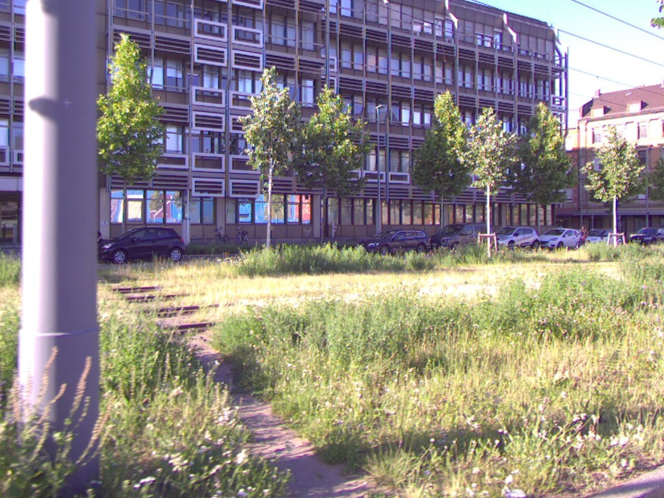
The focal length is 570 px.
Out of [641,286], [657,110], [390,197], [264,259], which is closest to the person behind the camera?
[641,286]

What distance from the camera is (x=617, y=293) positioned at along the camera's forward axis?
29.4 ft

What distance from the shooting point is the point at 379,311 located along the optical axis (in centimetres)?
623

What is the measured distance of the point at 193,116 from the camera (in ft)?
116

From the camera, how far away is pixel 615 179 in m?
29.6

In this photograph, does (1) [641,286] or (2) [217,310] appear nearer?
(2) [217,310]

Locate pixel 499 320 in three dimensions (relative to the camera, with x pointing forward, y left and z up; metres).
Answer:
(6.48, -1.80, -0.75)

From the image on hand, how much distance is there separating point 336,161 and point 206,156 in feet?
30.1

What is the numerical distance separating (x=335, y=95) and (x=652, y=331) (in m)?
27.7

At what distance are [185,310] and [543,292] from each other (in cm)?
496

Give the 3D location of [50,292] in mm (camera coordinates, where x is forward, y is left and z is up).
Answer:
(8995, 4638, -698)

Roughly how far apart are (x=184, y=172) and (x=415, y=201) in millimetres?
22343

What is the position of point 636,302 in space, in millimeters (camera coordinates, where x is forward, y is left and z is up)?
(9246, -4608, -767)

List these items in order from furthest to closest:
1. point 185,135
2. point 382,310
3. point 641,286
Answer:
point 185,135
point 641,286
point 382,310

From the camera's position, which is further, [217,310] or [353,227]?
[353,227]

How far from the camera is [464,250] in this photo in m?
20.0

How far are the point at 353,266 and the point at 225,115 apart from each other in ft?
75.4

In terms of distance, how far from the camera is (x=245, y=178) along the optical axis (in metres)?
37.8

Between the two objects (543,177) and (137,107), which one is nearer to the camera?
(137,107)

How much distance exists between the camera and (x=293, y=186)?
38.8m

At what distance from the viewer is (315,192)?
41.0 m

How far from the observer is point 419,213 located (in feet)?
165

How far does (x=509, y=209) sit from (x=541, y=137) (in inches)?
841
